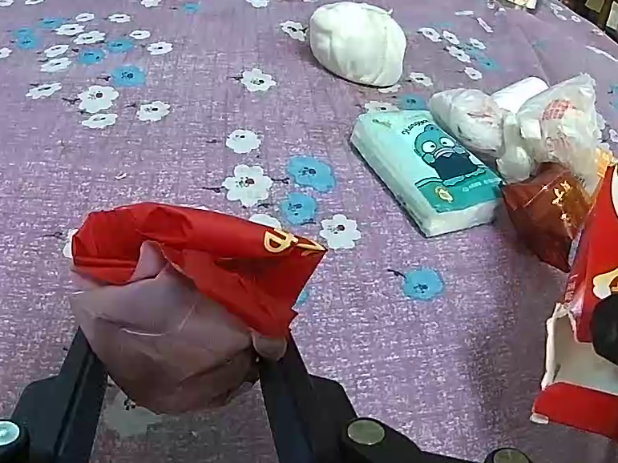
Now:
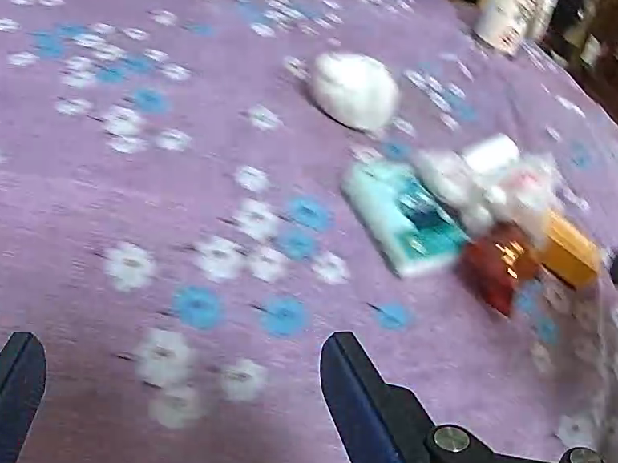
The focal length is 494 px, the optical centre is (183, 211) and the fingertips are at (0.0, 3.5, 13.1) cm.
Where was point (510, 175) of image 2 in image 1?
[545, 107]
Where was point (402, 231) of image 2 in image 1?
[425, 182]
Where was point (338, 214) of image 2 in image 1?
[347, 172]
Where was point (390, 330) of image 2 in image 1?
[418, 299]
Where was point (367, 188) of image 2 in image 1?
[379, 138]
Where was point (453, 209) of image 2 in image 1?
[483, 153]
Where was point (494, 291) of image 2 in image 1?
[545, 244]
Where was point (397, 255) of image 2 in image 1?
[420, 209]
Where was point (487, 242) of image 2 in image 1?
[530, 186]
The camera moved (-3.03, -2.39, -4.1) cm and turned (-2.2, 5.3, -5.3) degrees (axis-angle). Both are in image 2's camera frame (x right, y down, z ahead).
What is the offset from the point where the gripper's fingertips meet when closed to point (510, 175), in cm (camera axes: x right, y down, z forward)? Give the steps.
In image 1: (545, 107)
Lens distortion: too large to triangulate
Estimated depth: about 25.7 cm
Right of the camera: about 20.2 cm
Down from the camera: about -2.2 cm
From the fingertips = (right, down, depth) - fingertips = (20.2, -2.2, 25.7) - (0.0, 3.5, 13.1) = (20.2, -5.7, 12.6) cm
If I closed now, would that point be between the fingertips? no
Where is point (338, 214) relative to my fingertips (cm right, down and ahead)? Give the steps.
In image 1: (347, 172)
Lens distortion: small
With the camera's turn undone = (347, 172) rotated by (2.2, -5.3, 5.3) degrees = (302, 167)
Disparity in y = 167 - 214 = -47 px
Pixels from centre = 167 - 211 = -44 px
Depth = (focal length * move down - pixels from centre * move ahead) / disparity = (494 * (-2.39) - (-44) * (-4.1)) / (-47) = (-1180.66 - 180.4) / (-47) = -1361.06 / (-47) = 29.0 cm
Right of the camera: about 9.4 cm
Down from the camera: about 0.2 cm
From the fingertips = (right, down, depth) - fingertips = (9.4, 0.2, 29.0) - (0.0, 3.5, 13.1) = (9.4, -3.3, 15.9) cm
If I closed now, would that point be between the fingertips? no
